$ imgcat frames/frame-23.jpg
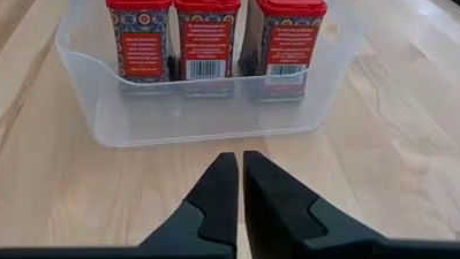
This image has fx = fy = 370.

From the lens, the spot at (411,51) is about 397 millimeters away.
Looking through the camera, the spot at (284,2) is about 257 millimeters away.
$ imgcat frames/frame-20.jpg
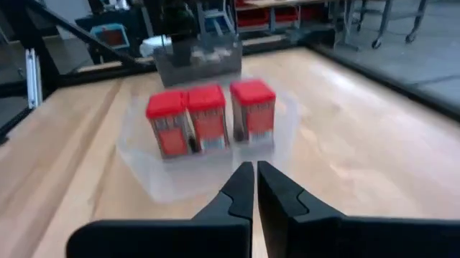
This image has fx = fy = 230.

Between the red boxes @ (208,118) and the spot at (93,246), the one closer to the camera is the spot at (93,246).
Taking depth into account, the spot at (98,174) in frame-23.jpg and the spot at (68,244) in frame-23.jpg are 52 millimeters apart.
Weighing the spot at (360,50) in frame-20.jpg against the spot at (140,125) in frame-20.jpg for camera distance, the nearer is the spot at (140,125) in frame-20.jpg.
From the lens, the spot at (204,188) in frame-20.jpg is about 280 millimeters away.
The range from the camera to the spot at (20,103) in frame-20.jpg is 585 millimeters.
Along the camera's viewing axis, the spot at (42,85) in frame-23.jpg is 306 millimeters out.
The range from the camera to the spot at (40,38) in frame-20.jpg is 577 millimeters.
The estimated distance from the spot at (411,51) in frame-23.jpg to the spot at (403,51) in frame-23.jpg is 9 millimeters.
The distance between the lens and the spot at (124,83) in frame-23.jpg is 228 millimeters.
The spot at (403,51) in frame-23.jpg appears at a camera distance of 396 millimeters.
